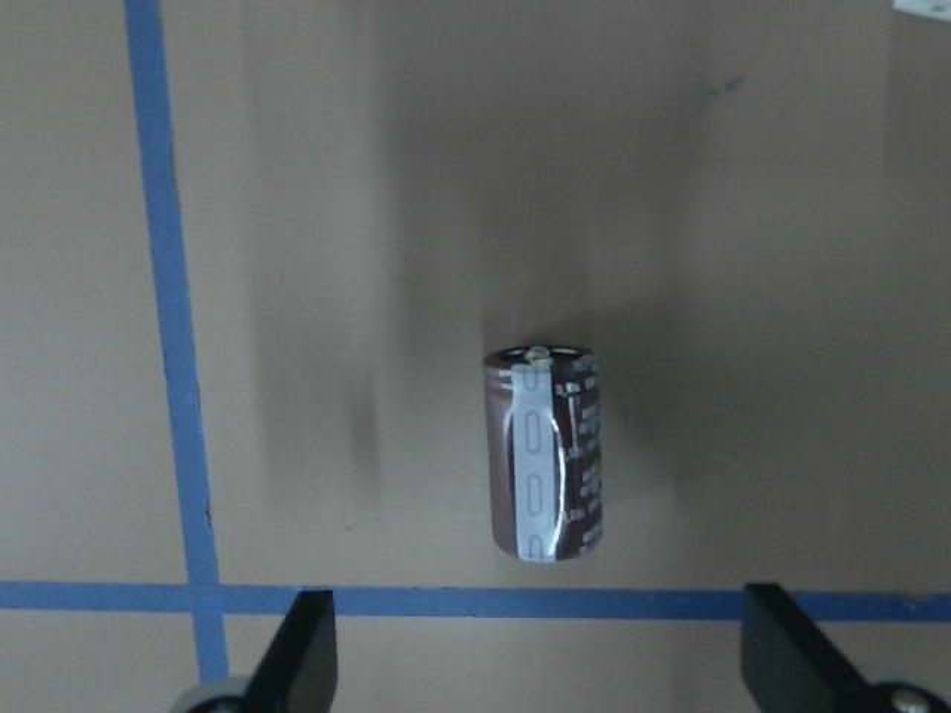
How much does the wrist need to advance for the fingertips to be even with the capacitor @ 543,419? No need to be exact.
Around 0.01 m forward.

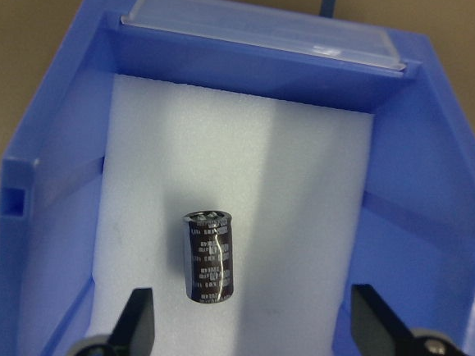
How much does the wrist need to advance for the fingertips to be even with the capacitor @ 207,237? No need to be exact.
Around 0.07 m forward.

